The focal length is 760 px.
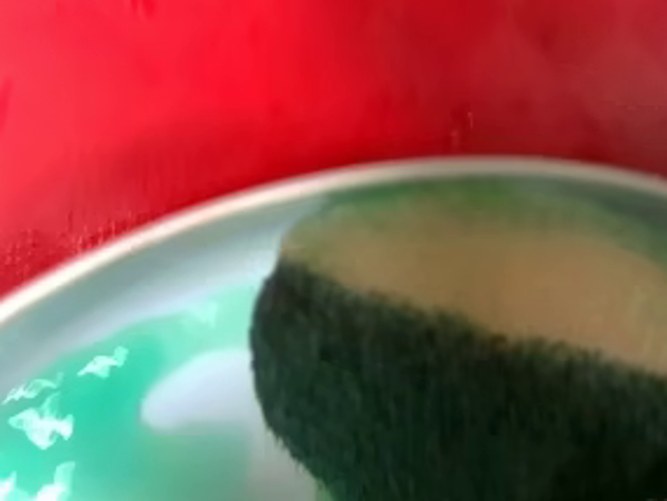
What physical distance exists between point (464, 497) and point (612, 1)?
0.069 metres

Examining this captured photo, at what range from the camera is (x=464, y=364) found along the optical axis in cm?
7.1

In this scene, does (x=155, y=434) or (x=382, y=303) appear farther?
(x=155, y=434)

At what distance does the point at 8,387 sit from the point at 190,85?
43 millimetres

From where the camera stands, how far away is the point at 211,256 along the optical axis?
96 millimetres

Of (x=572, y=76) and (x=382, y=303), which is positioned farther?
(x=572, y=76)

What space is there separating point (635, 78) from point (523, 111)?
0.058ft

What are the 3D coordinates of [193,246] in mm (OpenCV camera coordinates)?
(-17, 0, 96)

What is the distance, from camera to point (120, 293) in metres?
0.096

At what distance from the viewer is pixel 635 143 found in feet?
0.347

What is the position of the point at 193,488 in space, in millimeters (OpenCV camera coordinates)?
(-18, 31, 103)

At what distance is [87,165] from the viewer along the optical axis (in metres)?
0.095

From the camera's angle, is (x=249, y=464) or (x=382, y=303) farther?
(x=249, y=464)

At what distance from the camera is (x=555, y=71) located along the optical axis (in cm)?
10.2

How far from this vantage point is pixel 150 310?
96mm

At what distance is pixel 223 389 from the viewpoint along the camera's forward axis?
10.0 cm

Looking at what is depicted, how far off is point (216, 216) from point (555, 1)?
5.3 cm

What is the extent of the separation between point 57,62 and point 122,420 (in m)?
0.044

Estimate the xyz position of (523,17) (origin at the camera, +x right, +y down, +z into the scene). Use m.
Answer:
(0.025, -0.031, 0.099)

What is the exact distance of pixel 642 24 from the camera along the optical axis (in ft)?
0.335
